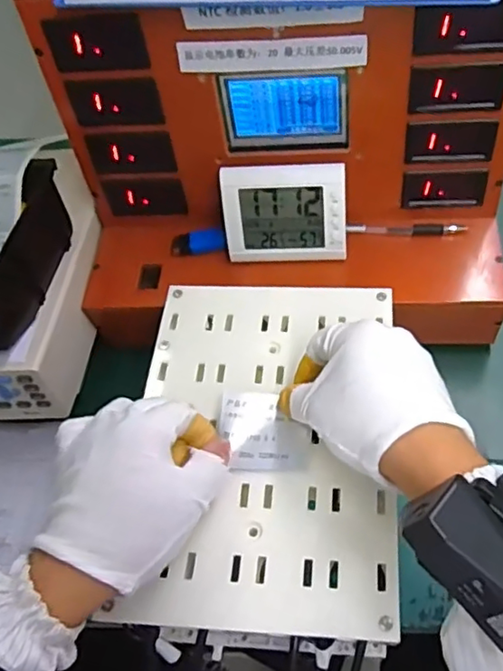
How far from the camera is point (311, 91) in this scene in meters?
0.483

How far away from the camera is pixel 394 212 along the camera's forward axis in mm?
553

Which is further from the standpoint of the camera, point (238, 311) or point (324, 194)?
point (324, 194)

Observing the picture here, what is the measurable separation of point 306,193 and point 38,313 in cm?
25.7

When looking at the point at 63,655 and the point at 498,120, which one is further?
the point at 498,120

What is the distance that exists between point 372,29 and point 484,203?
202 mm

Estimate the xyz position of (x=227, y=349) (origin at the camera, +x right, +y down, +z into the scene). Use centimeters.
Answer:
(-1.7, 1.0, 43.3)

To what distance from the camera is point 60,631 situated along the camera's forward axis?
30.2 cm

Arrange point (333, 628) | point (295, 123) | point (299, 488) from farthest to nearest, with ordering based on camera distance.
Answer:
point (295, 123)
point (299, 488)
point (333, 628)

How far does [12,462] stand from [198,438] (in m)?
0.299

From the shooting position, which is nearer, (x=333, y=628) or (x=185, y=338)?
(x=333, y=628)

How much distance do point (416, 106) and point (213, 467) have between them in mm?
340

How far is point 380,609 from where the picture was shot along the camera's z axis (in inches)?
12.89

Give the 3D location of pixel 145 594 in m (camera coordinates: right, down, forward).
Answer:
(-0.061, 0.151, 0.354)

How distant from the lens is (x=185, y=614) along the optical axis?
13.57 inches

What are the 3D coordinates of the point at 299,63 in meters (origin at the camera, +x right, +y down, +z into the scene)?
(0.040, -0.222, 0.463)

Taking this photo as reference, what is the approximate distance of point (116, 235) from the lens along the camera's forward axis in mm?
606

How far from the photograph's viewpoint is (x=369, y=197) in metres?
0.541

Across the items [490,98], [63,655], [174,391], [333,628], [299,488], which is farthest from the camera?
[490,98]

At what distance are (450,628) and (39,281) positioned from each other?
419 mm

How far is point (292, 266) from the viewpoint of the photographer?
1.858 ft

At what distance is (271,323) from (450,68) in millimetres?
253

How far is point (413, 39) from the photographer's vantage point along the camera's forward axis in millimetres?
435
